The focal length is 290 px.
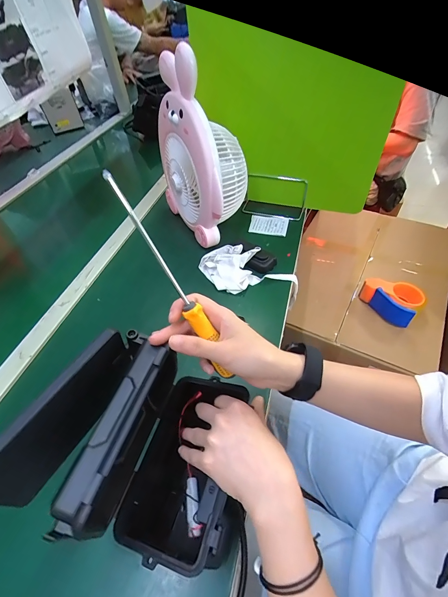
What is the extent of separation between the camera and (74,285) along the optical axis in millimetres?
602

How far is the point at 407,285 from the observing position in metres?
0.726

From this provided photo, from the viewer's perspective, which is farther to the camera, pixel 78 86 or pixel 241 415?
pixel 78 86

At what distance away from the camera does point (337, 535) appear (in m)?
0.465

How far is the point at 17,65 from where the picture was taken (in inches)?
17.49

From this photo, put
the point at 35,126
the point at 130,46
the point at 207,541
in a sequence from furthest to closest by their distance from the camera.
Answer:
the point at 130,46 → the point at 35,126 → the point at 207,541

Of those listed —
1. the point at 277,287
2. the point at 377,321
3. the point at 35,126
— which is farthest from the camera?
the point at 35,126

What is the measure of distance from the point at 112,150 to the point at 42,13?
1.081m

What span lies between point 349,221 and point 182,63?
69.3 centimetres

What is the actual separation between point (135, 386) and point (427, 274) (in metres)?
0.942

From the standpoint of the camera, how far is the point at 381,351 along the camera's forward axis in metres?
0.679

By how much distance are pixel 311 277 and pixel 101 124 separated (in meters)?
1.138

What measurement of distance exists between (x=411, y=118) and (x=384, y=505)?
42.01 inches

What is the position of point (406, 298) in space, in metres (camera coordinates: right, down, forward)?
(0.459, 0.001, 0.739)

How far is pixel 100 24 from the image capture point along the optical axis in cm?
110.7

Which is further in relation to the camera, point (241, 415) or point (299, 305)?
point (299, 305)

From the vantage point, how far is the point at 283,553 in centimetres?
24.7

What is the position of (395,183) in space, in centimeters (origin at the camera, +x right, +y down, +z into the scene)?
(64.0, -42.8, 109.7)

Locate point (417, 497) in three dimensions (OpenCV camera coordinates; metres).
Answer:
(0.276, 0.284, 0.420)

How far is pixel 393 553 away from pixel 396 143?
1008 millimetres

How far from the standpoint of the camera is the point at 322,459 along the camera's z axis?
53.3 cm

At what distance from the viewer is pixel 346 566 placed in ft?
1.372

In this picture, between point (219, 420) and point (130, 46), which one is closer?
point (219, 420)
